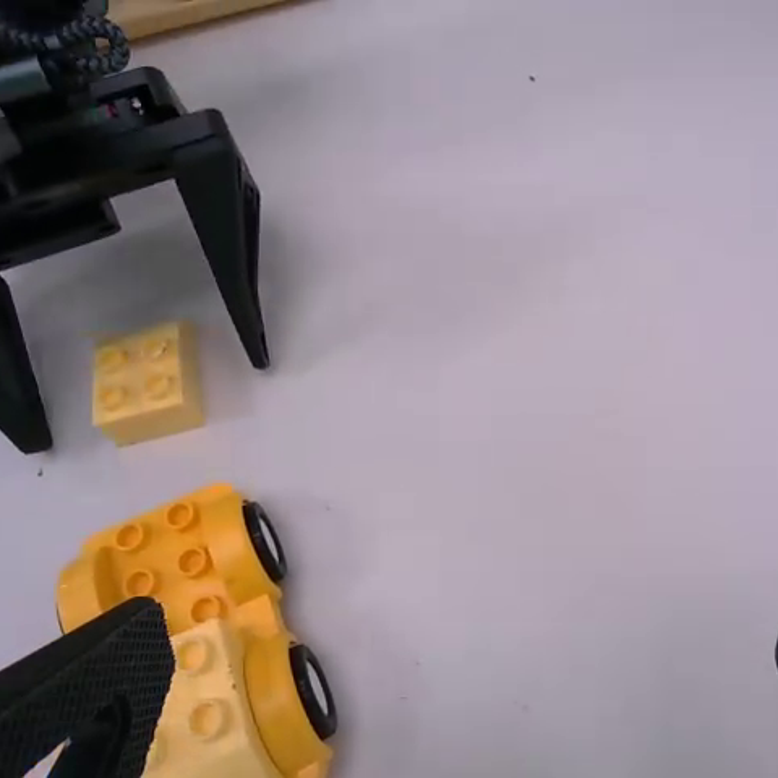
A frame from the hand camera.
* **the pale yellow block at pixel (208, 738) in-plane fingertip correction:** left by 6.4 centimetres / down by 6.9 centimetres
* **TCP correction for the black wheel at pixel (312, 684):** left by 4.4 centimetres / down by 7.4 centimetres
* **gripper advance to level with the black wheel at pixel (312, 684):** 5.1 centimetres
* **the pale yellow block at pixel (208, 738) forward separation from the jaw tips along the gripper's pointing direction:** 3.1 centimetres
